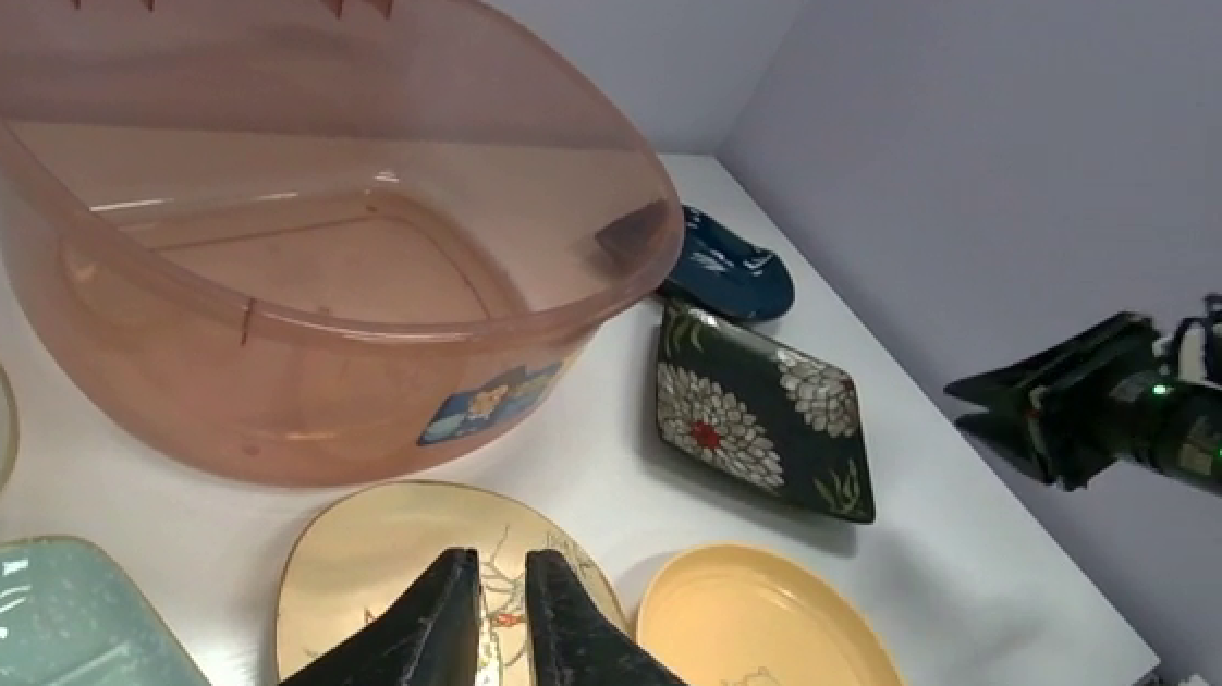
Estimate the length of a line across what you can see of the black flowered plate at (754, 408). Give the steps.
Real span: about 19.3 cm
Opposite edges: (656, 368), (866, 458)
Apparent span = sqrt((866 - 656)^2 + (458 - 368)^2) = 228 px
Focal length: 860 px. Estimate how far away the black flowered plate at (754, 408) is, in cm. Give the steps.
Depth = focal length * real span / apparent span = 860 * 19.3 / 228 = 72.8 cm
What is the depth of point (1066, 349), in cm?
53.8
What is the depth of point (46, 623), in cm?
37.8
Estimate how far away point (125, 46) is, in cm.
51.4
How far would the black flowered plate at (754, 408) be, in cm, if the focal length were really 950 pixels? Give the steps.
Depth = focal length * real span / apparent span = 950 * 19.3 / 228 = 80.4 cm
